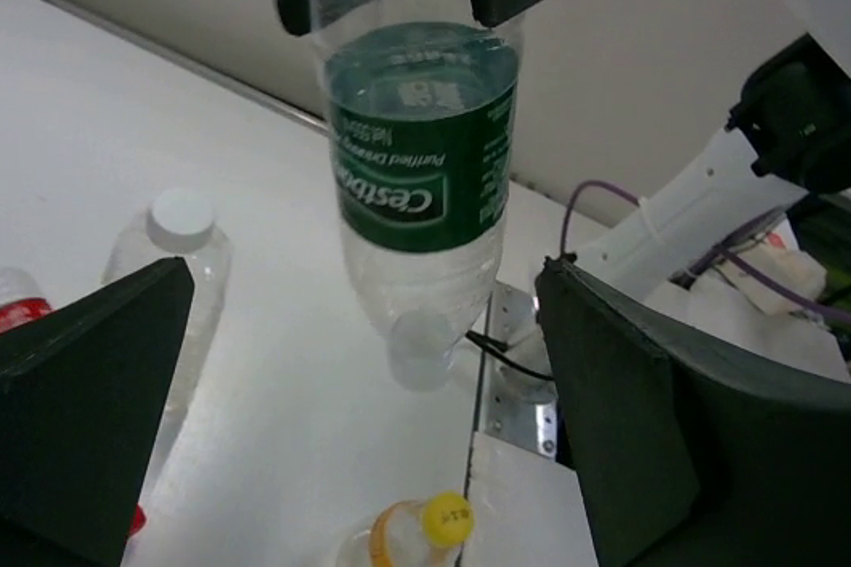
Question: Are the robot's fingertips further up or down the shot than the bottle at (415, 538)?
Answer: up

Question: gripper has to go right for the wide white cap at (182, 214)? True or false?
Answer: false

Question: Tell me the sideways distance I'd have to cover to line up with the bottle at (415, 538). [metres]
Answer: right 0.026 m

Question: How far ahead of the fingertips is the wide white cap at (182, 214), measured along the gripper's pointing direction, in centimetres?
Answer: 15.9 cm

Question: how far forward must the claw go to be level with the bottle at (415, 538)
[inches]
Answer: 0.6 in

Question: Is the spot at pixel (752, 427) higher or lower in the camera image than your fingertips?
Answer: lower

